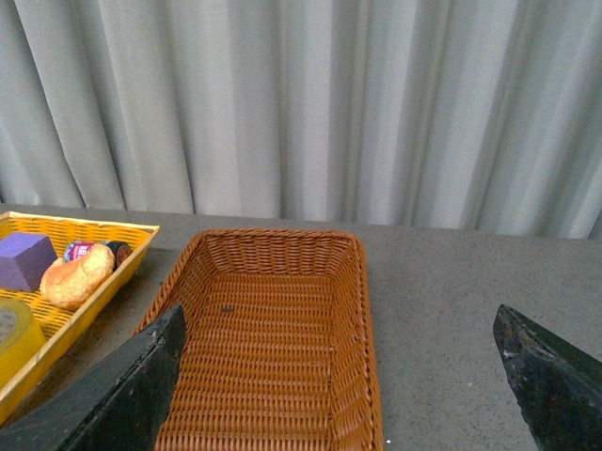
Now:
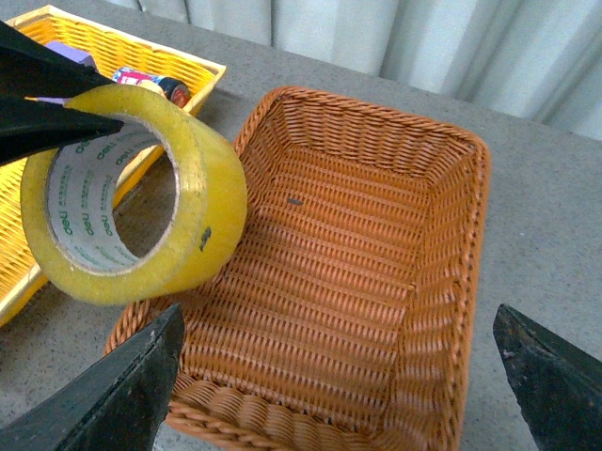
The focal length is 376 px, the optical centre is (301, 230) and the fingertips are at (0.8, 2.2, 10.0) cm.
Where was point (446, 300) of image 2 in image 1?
[354, 342]
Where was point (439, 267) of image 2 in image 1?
[346, 324]
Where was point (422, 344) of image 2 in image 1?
[345, 380]
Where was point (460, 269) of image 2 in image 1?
[357, 316]
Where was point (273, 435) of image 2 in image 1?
out of view
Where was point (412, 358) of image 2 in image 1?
[341, 394]
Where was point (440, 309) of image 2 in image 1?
[351, 350]
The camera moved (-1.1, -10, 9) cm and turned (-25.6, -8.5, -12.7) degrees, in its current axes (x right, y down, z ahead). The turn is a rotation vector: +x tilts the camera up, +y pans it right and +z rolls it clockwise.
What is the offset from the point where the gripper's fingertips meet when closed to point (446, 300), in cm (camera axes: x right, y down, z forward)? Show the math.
Same point in image 1: (354, 342)
Lens distortion: small
With the camera's turn undone = (354, 342) rotated by (25.6, 8.5, 12.7) degrees = (403, 187)
Disparity in y = 187 - 300 = -113 px
Pixels from centre = 187 - 230 = -43 px
Depth = (focal length × move down - pixels from centre × move ahead) / disparity = (376 × (-10) - (-43) × 9) / (-113) = (-3760 - (-387)) / (-113) = -3373 / (-113) = 29.8 cm
Right of the camera = (x - centre x) × depth / focal length = (446 - 301) × 29.8 / 376 = 11.5 cm
Down from the camera = (y - centre y) × depth / focal length = (300 - 230) × 29.8 / 376 = 5.5 cm
From the fingertips = (right, down, depth) - fingertips = (11.5, 5.5, 29.8) - (0.8, 2.2, 10.0) = (10.7, 3.3, 19.8) cm
Between the fingers? no
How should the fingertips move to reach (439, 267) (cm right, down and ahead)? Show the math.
Same point in image 1: (346, 324)
Lens distortion: small
With the camera's turn undone = (346, 324) rotated by (25.6, 8.5, 12.7) degrees = (400, 169)
Disparity in y = 169 - 267 = -98 px
Pixels from centre = 169 - 230 = -61 px
Depth = (focal length × move down - pixels from centre × move ahead) / disparity = (376 × (-10) - (-61) × 9) / (-98) = (-3760 - (-549)) / (-98) = -3211 / (-98) = 32.8 cm
Right of the camera = (x - centre x) × depth / focal length = (439 - 301) × 32.8 / 376 = 12.0 cm
Down from the camera = (y - centre y) × depth / focal length = (267 - 230) × 32.8 / 376 = 3.2 cm
From the fingertips = (right, down, depth) - fingertips = (12.0, 3.2, 32.8) - (0.8, 2.2, 10.0) = (11.2, 1.0, 22.8) cm
Between the fingers? no
